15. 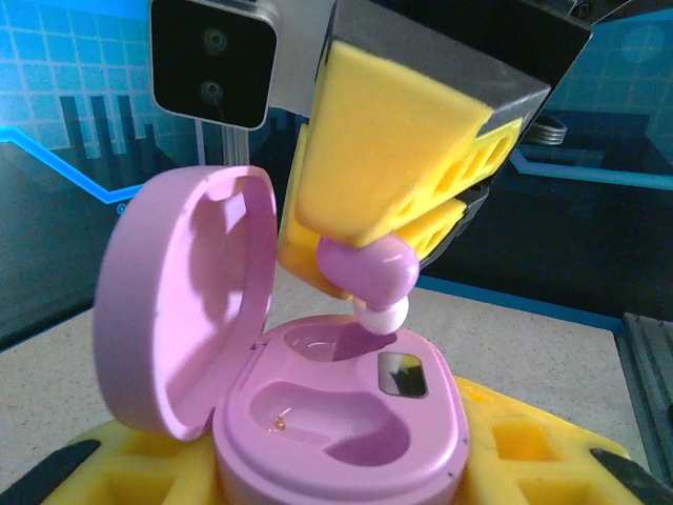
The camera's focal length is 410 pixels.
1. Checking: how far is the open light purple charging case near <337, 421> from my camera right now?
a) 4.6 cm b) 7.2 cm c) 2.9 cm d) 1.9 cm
b
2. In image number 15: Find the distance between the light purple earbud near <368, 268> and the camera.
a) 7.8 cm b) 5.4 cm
a
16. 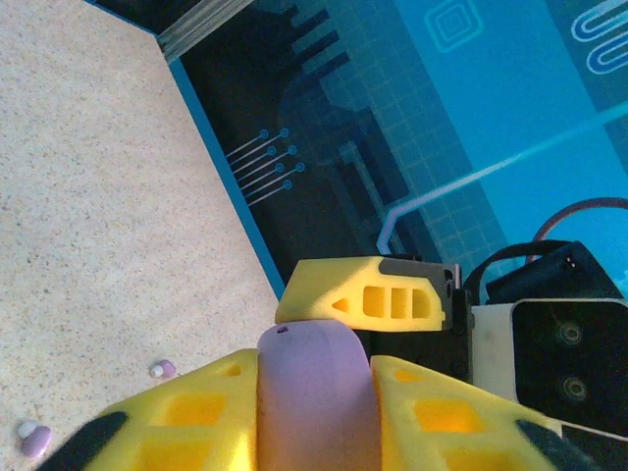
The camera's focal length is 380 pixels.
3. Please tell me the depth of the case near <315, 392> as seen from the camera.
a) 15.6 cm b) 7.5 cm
b
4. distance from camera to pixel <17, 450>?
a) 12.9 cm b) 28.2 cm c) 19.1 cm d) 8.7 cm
b
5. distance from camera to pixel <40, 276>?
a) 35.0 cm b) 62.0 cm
a
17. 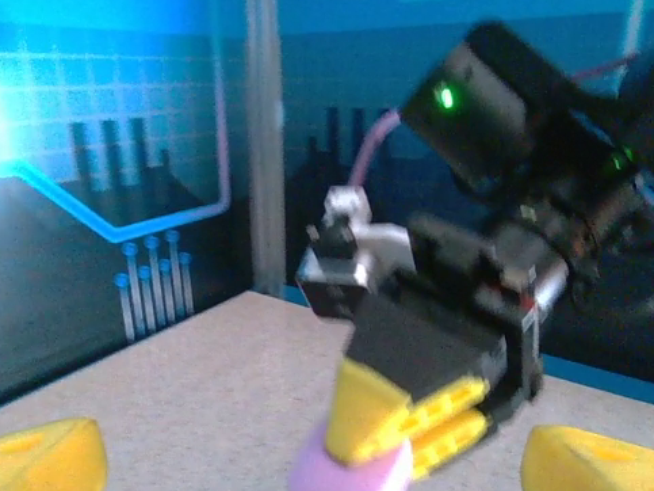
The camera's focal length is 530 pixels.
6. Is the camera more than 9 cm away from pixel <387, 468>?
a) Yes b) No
a
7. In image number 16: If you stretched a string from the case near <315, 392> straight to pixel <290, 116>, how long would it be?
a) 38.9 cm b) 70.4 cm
b
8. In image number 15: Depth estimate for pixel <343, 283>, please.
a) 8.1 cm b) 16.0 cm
a
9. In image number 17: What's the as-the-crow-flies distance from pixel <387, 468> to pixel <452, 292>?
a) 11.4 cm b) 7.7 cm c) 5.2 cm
b
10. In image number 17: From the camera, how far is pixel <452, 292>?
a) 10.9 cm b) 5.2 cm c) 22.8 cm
c
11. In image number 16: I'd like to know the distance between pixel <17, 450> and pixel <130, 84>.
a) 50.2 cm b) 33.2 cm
a
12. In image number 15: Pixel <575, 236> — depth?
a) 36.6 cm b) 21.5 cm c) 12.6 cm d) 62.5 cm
d
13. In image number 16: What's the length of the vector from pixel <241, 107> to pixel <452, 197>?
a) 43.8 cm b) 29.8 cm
a
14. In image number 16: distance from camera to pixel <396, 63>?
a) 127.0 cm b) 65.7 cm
b
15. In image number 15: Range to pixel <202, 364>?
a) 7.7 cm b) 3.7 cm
a
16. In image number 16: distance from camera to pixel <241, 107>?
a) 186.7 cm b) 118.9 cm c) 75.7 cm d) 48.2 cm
c
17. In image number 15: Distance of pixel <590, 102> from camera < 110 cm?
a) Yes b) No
a
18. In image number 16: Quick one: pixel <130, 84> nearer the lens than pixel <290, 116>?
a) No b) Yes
b
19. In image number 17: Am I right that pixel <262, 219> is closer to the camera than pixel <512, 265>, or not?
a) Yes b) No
b
